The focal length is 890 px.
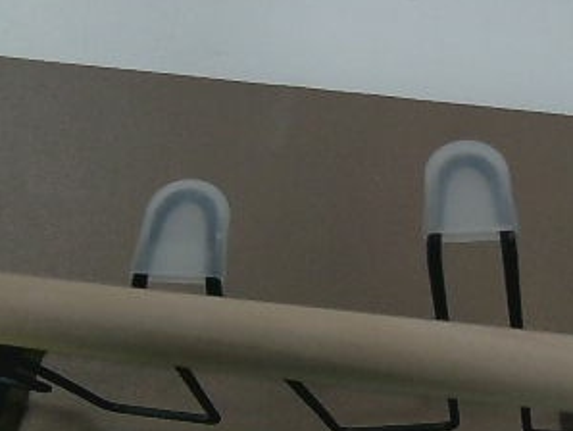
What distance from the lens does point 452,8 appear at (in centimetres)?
57.5

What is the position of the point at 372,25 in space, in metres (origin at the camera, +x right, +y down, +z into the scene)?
(0.055, -0.123, 0.577)

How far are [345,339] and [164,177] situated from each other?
0.852 feet

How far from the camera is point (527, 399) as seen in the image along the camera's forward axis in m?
0.157

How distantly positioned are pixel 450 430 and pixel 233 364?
7.15 inches

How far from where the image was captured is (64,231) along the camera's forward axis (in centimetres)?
40.5

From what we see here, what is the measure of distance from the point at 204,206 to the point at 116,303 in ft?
0.129

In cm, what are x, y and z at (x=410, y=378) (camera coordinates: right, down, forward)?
(2.2, 3.0, 16.1)

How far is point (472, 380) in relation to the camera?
158mm

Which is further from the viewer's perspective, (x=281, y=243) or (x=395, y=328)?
(x=281, y=243)

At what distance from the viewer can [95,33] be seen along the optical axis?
608 mm

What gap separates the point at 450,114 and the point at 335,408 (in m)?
0.146

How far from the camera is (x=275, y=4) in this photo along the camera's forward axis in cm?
59.9

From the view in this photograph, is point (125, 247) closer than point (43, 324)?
No

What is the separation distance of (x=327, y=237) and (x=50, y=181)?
0.132 metres

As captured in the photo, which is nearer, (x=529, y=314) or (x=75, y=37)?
(x=529, y=314)

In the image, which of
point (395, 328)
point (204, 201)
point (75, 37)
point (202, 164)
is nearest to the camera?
point (395, 328)

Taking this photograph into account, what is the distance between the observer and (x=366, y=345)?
161mm

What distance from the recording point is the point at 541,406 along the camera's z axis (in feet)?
0.516

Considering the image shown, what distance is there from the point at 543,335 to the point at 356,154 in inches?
9.71

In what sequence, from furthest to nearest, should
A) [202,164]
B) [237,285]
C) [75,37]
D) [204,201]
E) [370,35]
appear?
1. [75,37]
2. [370,35]
3. [202,164]
4. [237,285]
5. [204,201]

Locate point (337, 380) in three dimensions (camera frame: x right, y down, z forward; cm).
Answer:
(0.9, 3.1, 16.5)

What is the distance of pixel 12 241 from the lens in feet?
1.334
